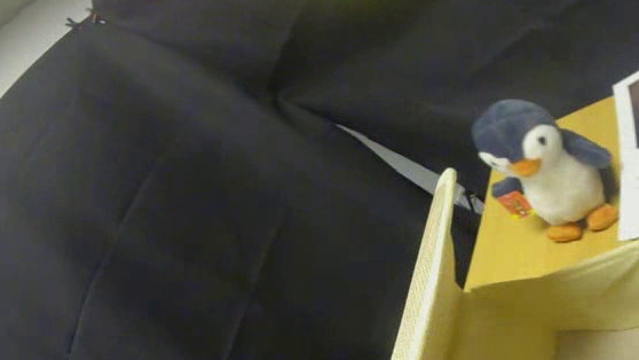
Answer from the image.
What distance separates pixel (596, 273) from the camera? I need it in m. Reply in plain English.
From the lens, pixel (596, 273) is about 0.220 m away.
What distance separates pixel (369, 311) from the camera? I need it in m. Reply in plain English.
From the lens, pixel (369, 311) is about 0.911 m away.
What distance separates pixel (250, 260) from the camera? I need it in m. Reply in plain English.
From the lens, pixel (250, 260) is about 0.889 m away.
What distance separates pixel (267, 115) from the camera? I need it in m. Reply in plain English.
From the lens, pixel (267, 115) is about 1.035 m away.
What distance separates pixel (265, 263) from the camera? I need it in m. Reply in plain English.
From the lens, pixel (265, 263) is about 0.897 m away.
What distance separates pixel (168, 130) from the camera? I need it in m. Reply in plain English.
From the lens, pixel (168, 130) is about 0.961 m away.
